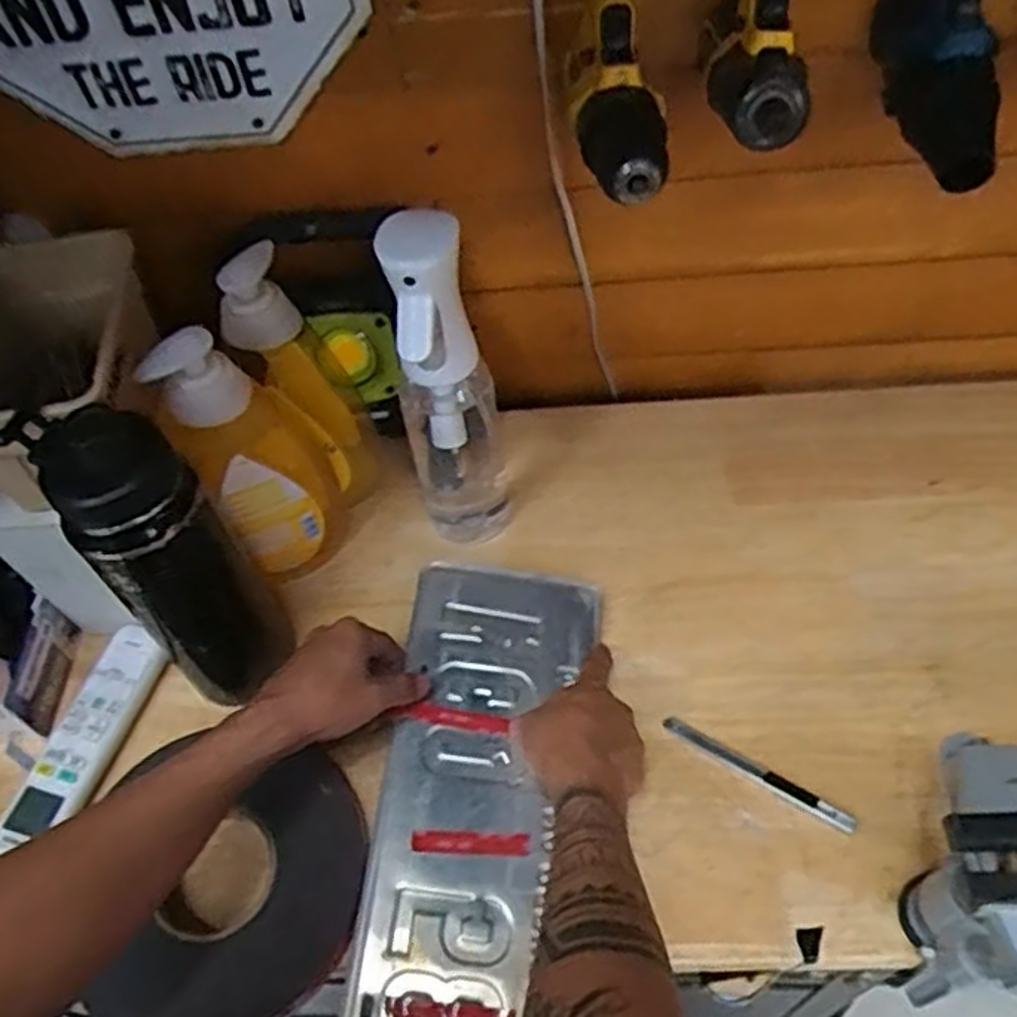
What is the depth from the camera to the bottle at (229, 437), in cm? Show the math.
Opposite edges: (171, 333), (329, 554)
Actual span across the view: about 18.9 cm
Span in the image = sqrt((329 - 171)^2 + (554 - 333)^2) = 272 px
Focal length: about 890 px
Distance = focal length * actual span / span in the image = 890 * 18.9 / 272 = 61.8 cm
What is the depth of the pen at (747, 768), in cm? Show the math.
Opposite edges: (663, 720), (855, 829)
Actual span across the view: about 14.7 cm
Span in the image = sqrt((855 - 663)^2 + (829 - 720)^2) = 221 px
Distance = focal length * actual span / span in the image = 890 * 14.7 / 221 = 59.2 cm
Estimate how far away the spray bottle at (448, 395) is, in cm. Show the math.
Opposite edges: (414, 209), (471, 541)
Actual span across the view: about 23.8 cm
Span in the image = sqrt((471 - 414)^2 + (541 - 209)^2) = 337 px
Distance = focal length * actual span / span in the image = 890 * 23.8 / 337 = 62.9 cm
